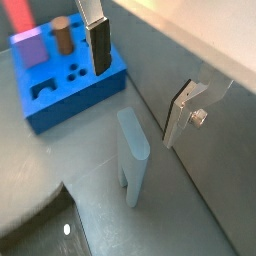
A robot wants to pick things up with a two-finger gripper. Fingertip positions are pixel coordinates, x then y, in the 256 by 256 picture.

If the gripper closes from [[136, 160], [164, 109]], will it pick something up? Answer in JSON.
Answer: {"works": false, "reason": "finger_hits_object"}

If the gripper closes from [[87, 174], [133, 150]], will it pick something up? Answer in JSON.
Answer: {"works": false, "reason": "finger_hits_object"}

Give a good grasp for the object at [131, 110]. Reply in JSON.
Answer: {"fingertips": [[116, 121], [146, 186]]}

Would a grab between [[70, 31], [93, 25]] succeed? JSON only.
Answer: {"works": false, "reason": "finger_hits_object"}

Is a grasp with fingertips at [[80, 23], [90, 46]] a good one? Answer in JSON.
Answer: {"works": false, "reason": "misses"}

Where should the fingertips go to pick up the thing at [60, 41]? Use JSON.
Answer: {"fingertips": [[51, 42], [76, 35]]}

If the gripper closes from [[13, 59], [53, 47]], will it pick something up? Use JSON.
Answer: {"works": true}

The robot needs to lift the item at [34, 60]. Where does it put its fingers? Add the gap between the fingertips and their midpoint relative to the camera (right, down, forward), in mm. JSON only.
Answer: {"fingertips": [[17, 58], [48, 45]], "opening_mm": 69, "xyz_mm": [-205, -128, 346]}

